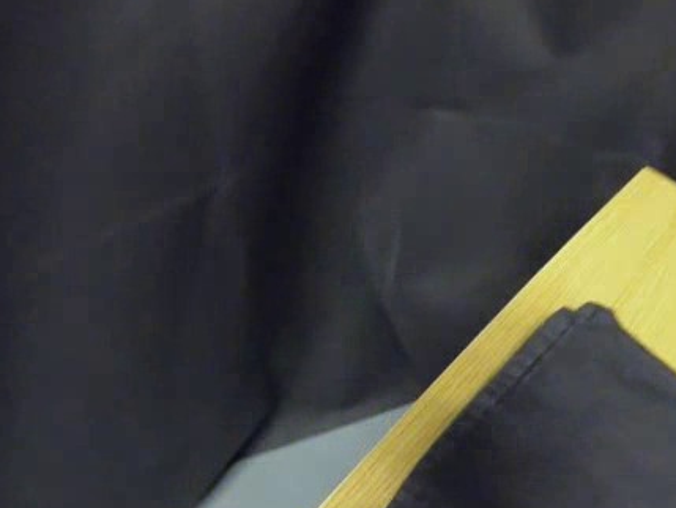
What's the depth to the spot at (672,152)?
17.8 in
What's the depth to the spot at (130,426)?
23.5 in
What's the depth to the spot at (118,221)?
17.6 in
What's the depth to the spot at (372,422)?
40.9 in
